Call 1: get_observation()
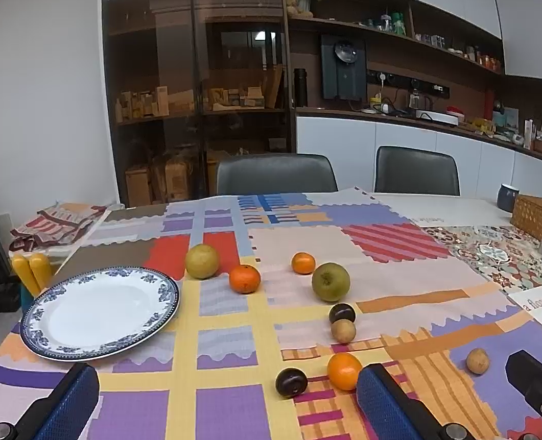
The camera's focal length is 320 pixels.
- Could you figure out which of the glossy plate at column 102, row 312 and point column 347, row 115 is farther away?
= point column 347, row 115
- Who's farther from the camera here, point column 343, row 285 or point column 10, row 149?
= point column 10, row 149
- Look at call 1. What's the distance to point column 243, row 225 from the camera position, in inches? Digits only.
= 25.4
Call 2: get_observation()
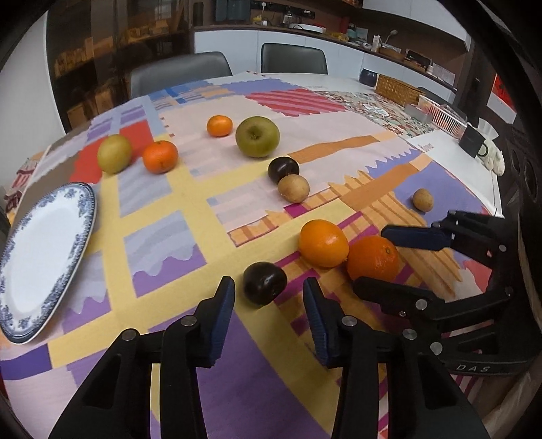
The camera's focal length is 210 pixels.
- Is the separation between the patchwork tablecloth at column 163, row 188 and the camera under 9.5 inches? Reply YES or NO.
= YES
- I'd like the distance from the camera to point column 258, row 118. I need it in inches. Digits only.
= 8.0
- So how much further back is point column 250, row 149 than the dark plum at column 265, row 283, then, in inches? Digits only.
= 3.7
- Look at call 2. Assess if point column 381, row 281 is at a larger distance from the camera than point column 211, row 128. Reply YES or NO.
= NO
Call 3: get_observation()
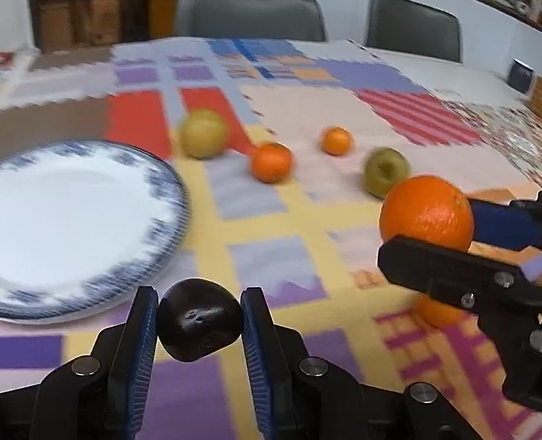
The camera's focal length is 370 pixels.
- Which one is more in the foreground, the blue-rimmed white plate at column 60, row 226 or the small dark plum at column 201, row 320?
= small dark plum
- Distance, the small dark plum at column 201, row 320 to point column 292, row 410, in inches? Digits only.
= 1.9
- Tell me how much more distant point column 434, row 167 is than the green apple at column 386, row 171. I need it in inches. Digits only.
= 3.7
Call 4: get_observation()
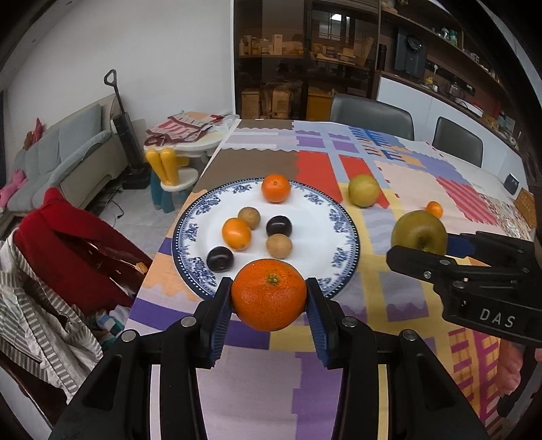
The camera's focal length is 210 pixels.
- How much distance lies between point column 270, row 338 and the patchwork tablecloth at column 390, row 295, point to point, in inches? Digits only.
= 5.3
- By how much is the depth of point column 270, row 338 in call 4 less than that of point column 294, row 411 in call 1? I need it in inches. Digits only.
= 2.4
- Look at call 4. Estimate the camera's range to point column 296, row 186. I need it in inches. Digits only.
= 12.1
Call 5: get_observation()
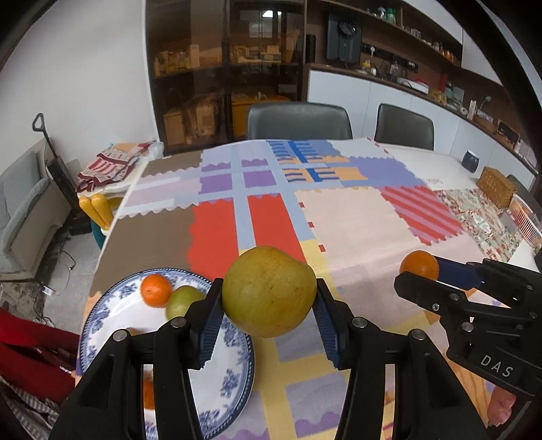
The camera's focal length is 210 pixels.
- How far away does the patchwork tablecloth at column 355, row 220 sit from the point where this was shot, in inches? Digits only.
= 13.0
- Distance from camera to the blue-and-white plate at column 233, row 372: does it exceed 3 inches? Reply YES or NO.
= YES
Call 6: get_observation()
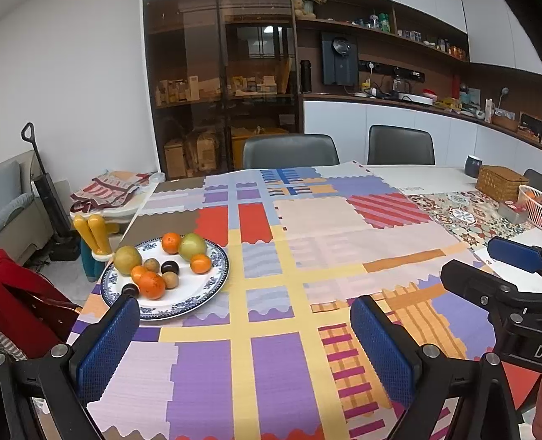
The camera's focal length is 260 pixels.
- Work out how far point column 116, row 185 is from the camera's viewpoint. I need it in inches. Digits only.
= 55.2
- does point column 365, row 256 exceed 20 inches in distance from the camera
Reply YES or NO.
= NO
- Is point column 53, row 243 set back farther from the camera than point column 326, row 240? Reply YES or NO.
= YES
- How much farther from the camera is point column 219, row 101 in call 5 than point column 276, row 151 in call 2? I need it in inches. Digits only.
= 31.6
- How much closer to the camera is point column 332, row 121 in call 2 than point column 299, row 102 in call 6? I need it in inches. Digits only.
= 39.1
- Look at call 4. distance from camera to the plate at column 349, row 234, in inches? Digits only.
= 9.3
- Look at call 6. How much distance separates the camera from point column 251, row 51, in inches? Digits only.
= 52.7
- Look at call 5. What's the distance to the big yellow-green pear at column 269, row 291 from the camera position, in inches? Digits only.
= 3.4
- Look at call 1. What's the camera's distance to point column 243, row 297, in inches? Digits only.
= 15.6
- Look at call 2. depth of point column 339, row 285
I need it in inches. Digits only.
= 5.6
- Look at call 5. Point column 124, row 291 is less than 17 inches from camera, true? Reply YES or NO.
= YES
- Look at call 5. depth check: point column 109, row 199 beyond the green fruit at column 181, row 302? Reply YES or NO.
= YES
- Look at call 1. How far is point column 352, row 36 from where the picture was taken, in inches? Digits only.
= 61.7
